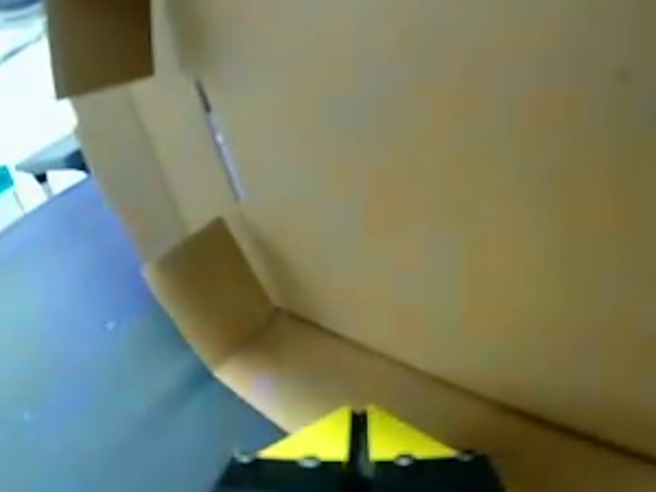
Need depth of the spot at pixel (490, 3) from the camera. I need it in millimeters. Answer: 59 millimeters
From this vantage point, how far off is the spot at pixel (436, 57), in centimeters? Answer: 7.2 centimeters
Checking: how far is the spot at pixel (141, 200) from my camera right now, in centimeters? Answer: 18.9 centimeters
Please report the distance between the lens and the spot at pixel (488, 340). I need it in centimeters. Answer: 10.1 centimeters
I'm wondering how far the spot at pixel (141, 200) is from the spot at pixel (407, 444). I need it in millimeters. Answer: 153 millimeters
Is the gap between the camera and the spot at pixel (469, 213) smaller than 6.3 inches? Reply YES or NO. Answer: YES
